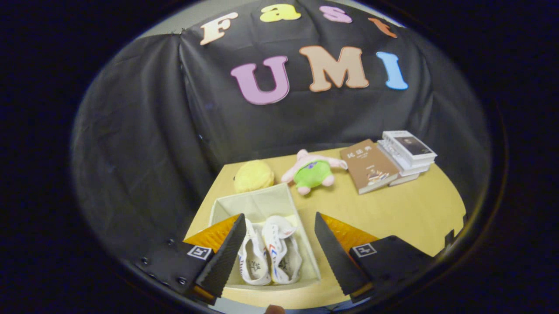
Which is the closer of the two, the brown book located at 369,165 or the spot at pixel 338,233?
spot at pixel 338,233
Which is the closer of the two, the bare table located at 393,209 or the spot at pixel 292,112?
bare table located at 393,209
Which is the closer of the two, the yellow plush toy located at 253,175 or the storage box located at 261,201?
storage box
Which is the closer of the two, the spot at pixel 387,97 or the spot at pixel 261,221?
spot at pixel 261,221
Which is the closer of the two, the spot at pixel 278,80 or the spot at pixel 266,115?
spot at pixel 278,80
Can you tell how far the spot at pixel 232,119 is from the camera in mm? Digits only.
809
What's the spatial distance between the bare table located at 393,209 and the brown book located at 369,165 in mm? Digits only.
223
